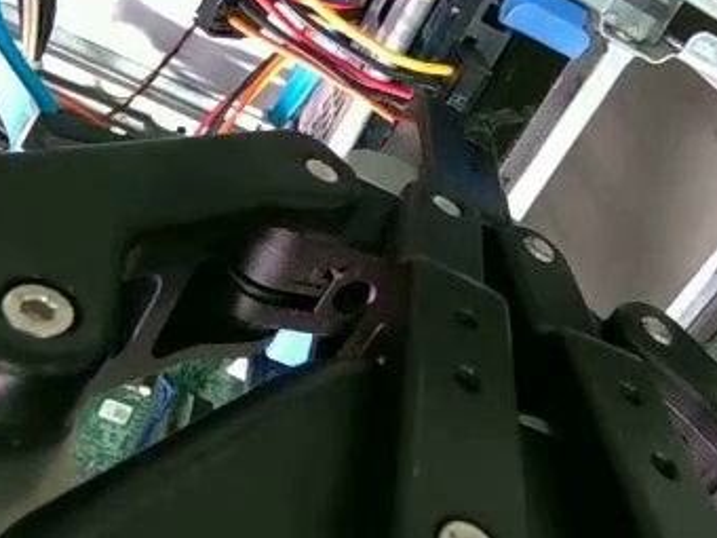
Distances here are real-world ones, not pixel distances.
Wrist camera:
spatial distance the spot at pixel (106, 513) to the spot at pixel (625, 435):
5.0 centimeters.
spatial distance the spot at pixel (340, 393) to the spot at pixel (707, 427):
5.1 centimeters.
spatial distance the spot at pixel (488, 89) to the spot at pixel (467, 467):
10.5 centimeters.
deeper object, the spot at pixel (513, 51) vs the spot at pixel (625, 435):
The spot at pixel (513, 51).
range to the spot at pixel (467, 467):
7.3 centimeters.
